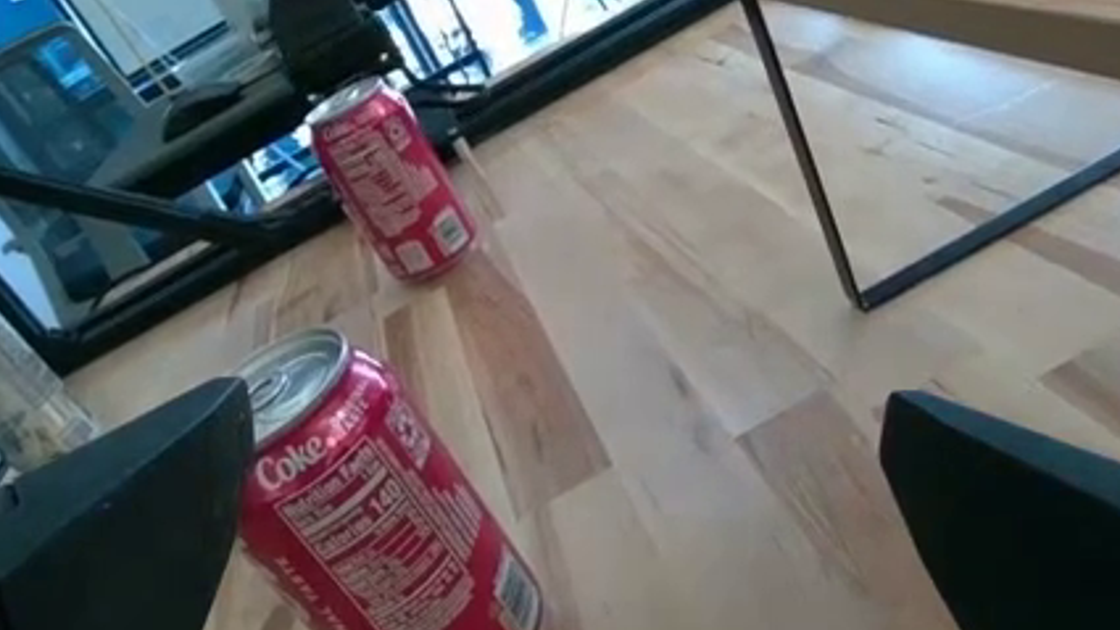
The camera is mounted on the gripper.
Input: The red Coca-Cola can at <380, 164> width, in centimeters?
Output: My estimate is 6.6 cm.
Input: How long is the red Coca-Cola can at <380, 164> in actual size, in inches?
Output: Probably 5.0 in.
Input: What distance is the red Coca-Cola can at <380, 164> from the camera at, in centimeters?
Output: Around 51.8 cm.
